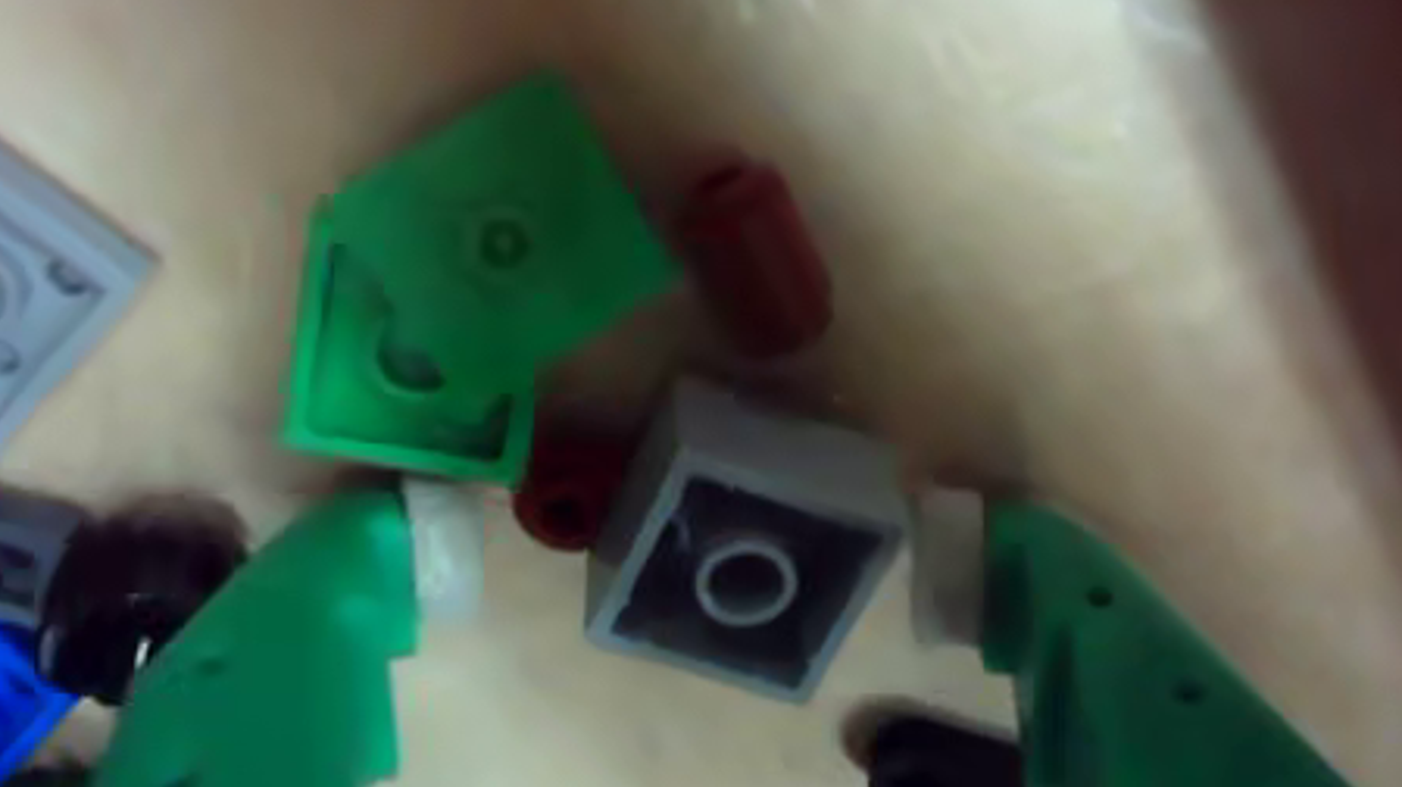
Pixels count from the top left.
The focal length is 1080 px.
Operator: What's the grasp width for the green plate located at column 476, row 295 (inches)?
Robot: ~1.0 inches
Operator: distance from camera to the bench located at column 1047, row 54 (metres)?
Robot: ~0.106 metres
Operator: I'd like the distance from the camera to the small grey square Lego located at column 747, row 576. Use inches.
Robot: ~4.4 inches
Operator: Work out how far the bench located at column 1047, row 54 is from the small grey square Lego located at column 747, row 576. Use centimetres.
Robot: ~6.1 centimetres
